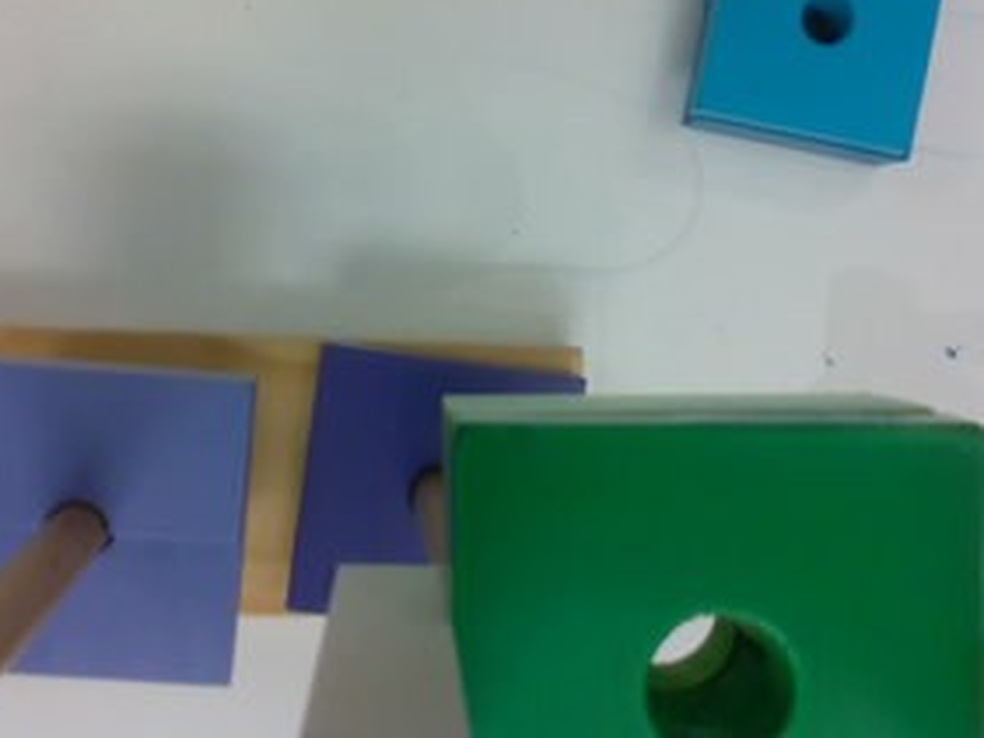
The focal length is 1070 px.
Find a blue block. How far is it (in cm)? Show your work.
Position in the image: (821, 5)
Opposite edges: (708, 3), (928, 46)
Apparent span = sqrt((928 - 708)^2 + (46 - 3)^2) = 224 px
Actual span: about 6.9 cm
Distance = focal length * actual span / apparent span = 1070 * 6.9 / 224 = 33.0 cm
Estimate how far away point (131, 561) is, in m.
0.26
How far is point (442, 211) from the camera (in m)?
0.35
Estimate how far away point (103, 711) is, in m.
0.35
